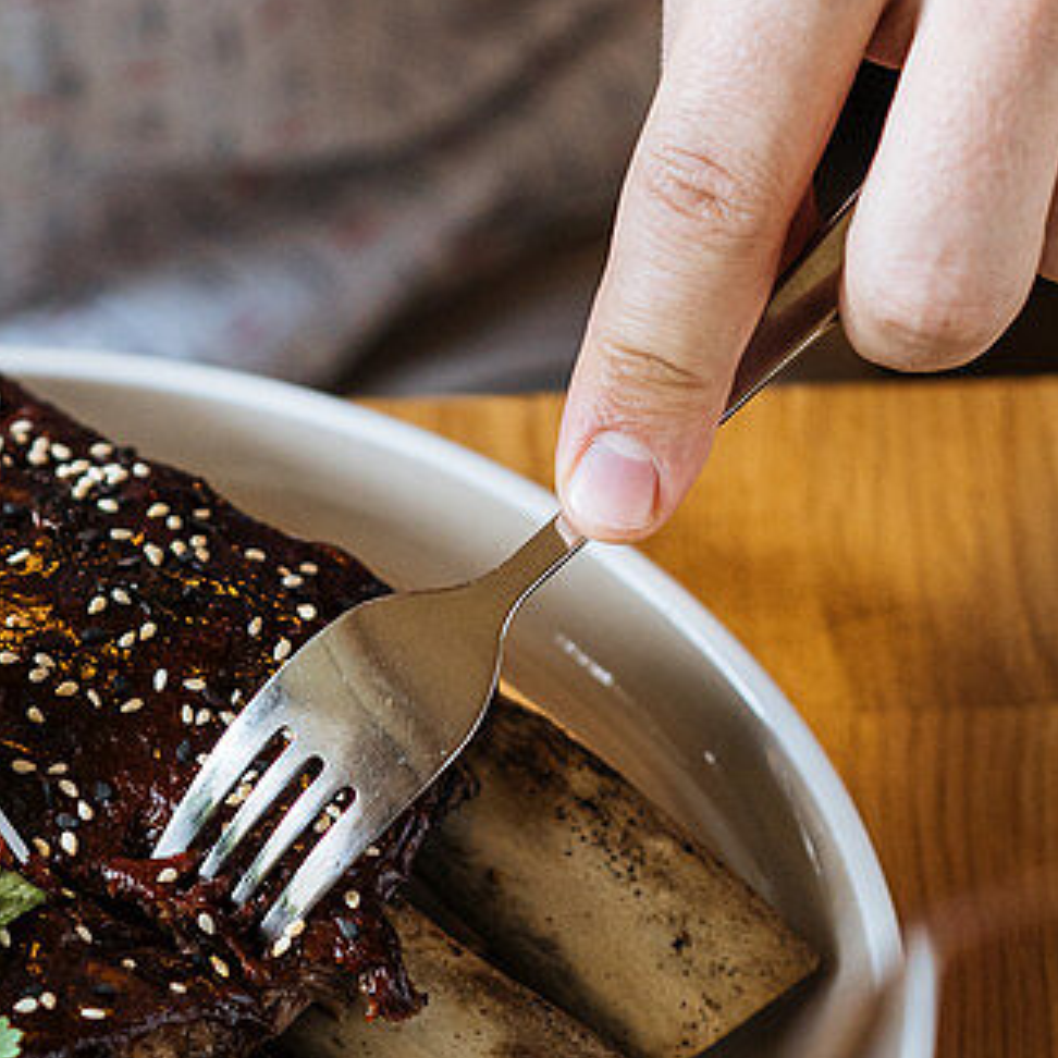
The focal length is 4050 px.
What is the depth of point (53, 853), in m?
0.590
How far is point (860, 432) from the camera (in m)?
0.725
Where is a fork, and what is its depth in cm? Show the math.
Location: (413, 674)
Edge pixels: (207, 876), (853, 207)
Size in the image = sqrt((853 - 207)^2 + (876 - 207)^2) = 930 px
Actual size: about 13.7 cm
Distance = focal length * actual size / size in the image = 4050 * 13.7 / 930 = 59.7 cm
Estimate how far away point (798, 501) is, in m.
0.718
